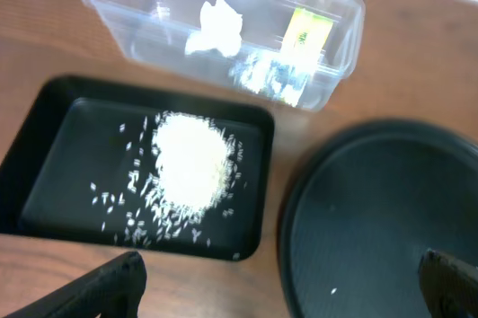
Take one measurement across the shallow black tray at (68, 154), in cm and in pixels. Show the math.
Real size ≈ 27.5 cm
Edges: (9, 151), (266, 181)
Size in pixels = sqrt((266 - 9)^2 + (181 - 151)^2) = 259 px
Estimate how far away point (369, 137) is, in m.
0.41
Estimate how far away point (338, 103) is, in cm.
43.3
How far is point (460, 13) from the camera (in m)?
0.55
